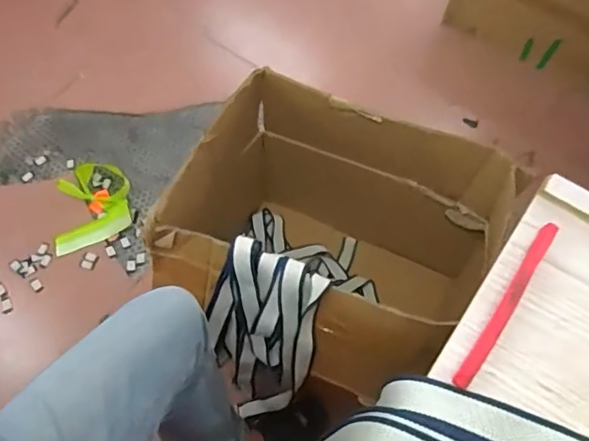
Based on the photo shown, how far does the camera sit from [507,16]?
1614 mm

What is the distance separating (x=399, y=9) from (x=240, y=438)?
1513 millimetres

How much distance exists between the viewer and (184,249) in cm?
85.6

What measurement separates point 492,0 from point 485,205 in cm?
87.5

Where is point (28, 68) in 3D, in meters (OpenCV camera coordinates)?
(-0.904, -0.518, 1.816)

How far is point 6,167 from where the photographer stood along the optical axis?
1489 millimetres

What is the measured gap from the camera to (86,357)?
0.625m

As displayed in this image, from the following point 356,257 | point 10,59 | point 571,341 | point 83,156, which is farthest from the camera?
point 10,59

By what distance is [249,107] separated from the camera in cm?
103.8

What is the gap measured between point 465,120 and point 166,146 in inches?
33.22

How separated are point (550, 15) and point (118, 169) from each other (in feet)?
4.213

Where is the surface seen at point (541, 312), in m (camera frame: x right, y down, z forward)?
(0.226, 0.084, 0.488)

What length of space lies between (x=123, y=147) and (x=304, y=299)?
0.892 meters

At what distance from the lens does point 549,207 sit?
532 millimetres

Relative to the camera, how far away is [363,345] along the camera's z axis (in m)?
0.888

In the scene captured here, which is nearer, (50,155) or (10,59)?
(50,155)

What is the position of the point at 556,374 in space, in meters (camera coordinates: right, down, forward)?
(0.228, 0.134, 0.466)

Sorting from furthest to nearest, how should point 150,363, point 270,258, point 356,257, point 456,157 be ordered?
point 356,257 > point 456,157 > point 270,258 > point 150,363

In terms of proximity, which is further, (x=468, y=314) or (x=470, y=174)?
(x=470, y=174)

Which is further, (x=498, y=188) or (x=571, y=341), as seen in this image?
(x=498, y=188)

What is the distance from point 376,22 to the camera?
1872 millimetres

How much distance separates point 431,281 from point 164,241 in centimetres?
66.2

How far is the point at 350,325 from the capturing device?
834 millimetres
